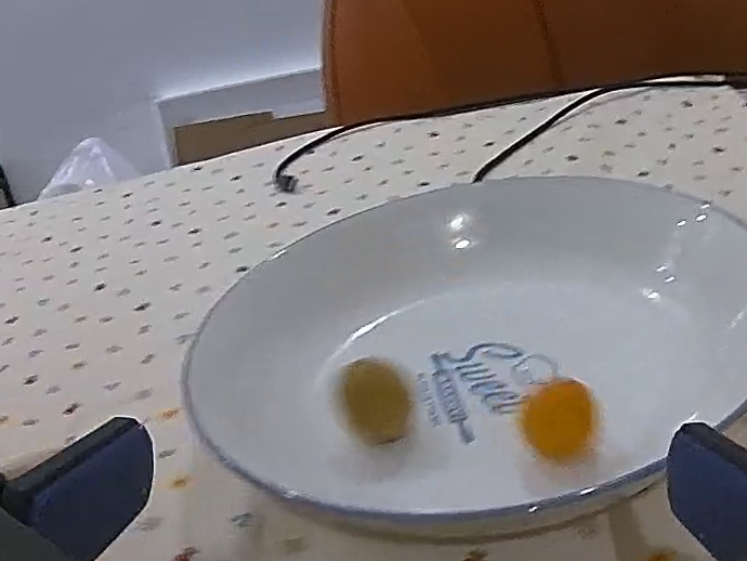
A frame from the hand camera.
Prompt: To avoid crossing, the arm entering from the image's left edge should take which object, the small yellow fruit at [372, 390] or the small orange at [559, 415]?
(a) the small orange
(b) the small yellow fruit
Response: (b)

Prompt: Moving a pointer leftward across the image, is the small orange at [559, 415] reached after the small yellow fruit at [372, 390]?
(a) no
(b) yes
Response: (a)

